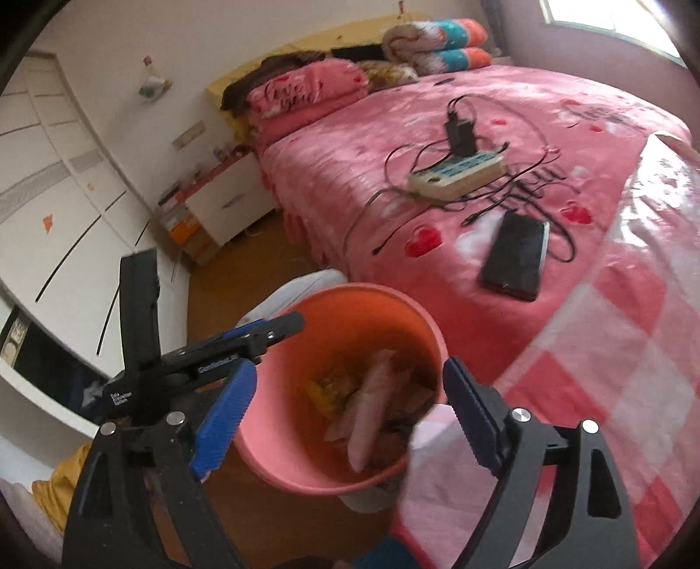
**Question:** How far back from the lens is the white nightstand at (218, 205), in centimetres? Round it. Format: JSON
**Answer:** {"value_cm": 141}

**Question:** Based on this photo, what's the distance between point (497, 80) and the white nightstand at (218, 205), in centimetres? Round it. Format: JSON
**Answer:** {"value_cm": 165}

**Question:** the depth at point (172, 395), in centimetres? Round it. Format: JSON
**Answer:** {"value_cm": 13}

